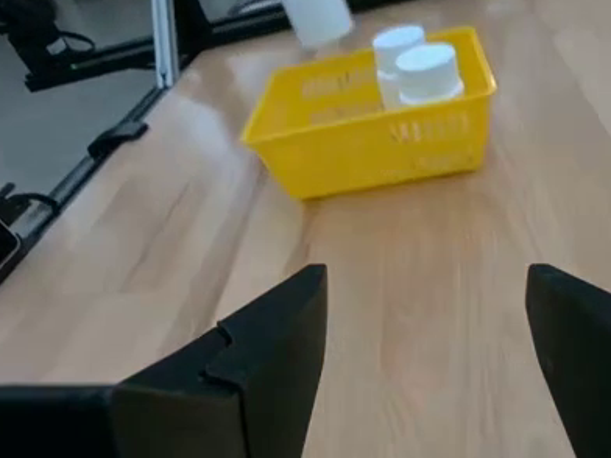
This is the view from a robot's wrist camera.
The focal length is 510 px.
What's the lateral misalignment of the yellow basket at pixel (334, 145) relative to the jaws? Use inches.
Maybe 1.4 inches to the left.
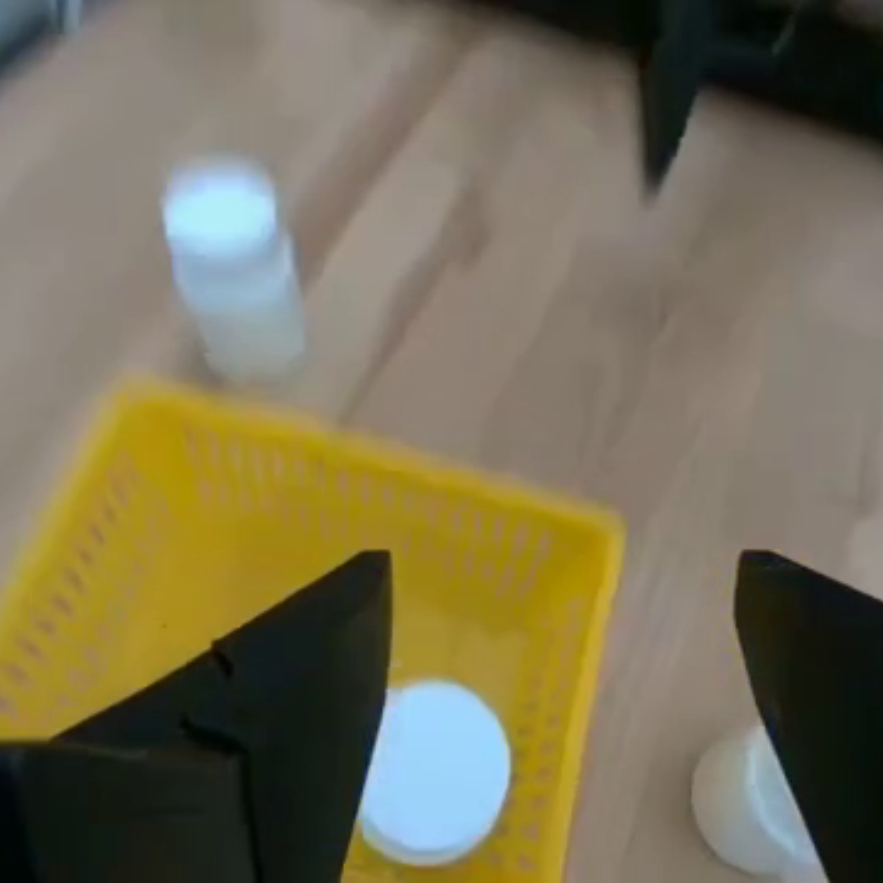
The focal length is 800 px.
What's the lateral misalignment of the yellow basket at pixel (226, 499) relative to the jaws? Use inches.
Maybe 3.9 inches to the left.
